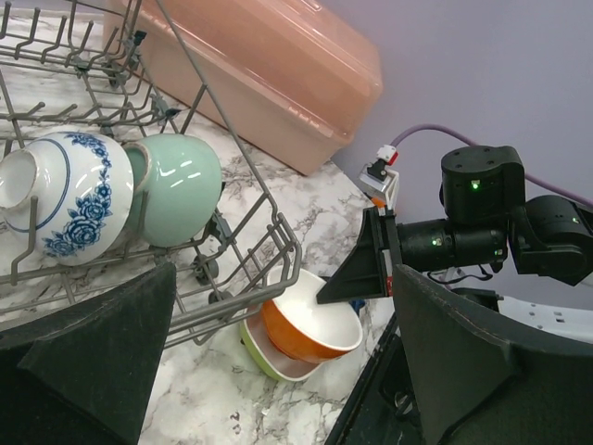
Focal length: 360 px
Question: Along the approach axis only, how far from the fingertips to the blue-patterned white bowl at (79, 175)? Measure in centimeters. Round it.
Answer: 12 centimeters

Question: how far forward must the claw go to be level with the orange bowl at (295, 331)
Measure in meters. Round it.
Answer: 0.06 meters

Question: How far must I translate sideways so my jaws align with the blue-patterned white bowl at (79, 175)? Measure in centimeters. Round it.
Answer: 16 centimeters left

